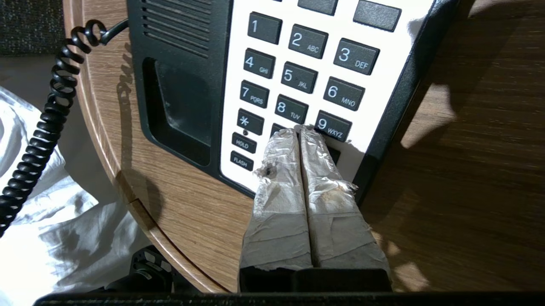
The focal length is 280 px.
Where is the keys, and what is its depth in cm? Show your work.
Position in the image: (294, 68)
Opposite edges: (282, 72), (314, 83)
Span in pixels = sqrt((314 - 282)^2 + (83 - 72)^2) = 34 px
Physical span ≈ 1.4 cm
Distance from the camera = focal length * physical span / span in pixels = 280 * 1.4 / 34 = 11.5 cm
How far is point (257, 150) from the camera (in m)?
0.14
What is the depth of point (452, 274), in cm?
14.5
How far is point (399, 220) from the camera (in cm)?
15.0
